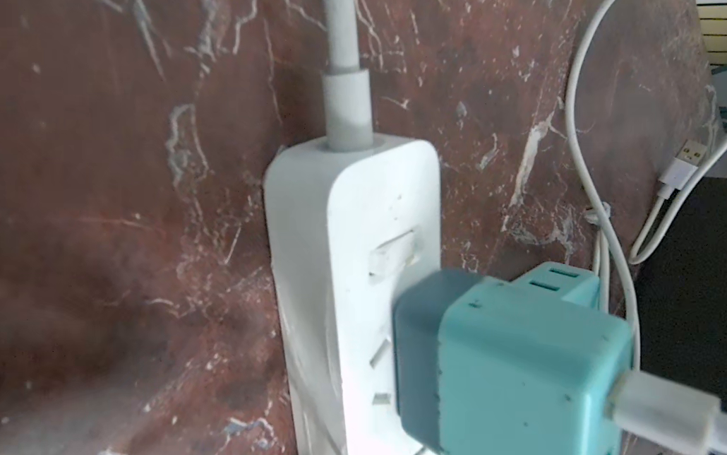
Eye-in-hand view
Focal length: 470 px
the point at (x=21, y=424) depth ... 3 in
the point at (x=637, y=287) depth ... 14 in
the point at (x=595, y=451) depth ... 4 in
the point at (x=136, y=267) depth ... 4 in
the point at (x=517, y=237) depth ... 9 in
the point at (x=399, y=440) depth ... 5 in
